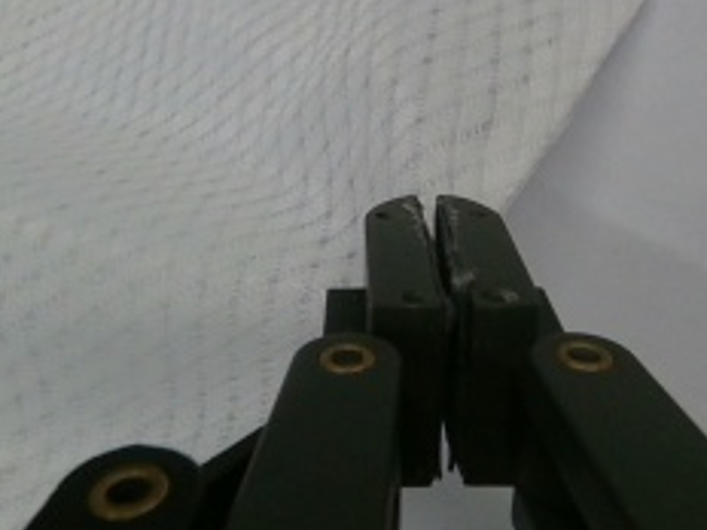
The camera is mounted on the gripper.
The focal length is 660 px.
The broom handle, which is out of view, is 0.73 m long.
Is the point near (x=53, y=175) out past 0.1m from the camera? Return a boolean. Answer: True
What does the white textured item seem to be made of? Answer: It seems to be made of woven fabric.
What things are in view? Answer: A black gripper, a white textured cloth, and a plain pale surface.
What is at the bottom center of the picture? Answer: It is a black gripper with its two jaws close together.
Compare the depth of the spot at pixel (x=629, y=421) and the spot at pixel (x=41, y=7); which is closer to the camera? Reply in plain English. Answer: The nearer one is the spot at pixel (x=629, y=421).
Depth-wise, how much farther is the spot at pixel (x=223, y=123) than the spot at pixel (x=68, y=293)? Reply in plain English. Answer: By about 0.029m.
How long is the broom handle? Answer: The broom handle is 0.73 m long.
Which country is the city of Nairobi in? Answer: Nairobi is in Kenya.
